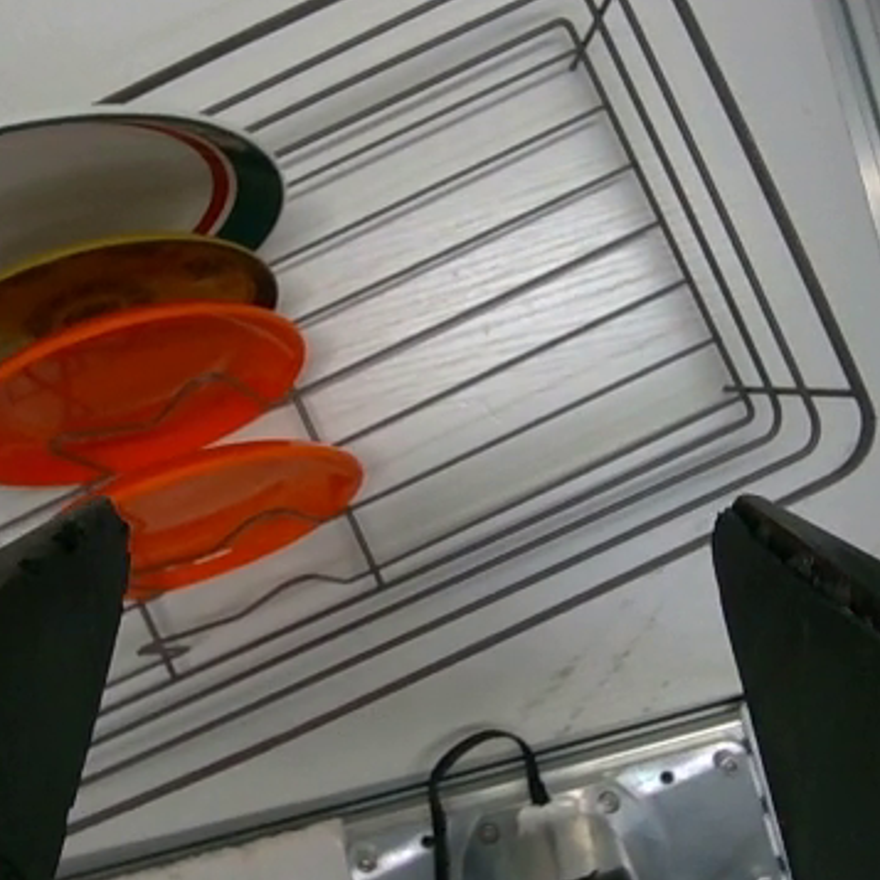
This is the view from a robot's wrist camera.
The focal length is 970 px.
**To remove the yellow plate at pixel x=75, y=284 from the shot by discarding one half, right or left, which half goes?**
left

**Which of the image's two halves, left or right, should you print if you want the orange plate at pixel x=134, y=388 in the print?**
left

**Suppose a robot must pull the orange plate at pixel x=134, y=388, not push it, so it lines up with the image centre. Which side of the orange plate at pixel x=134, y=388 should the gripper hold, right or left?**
right

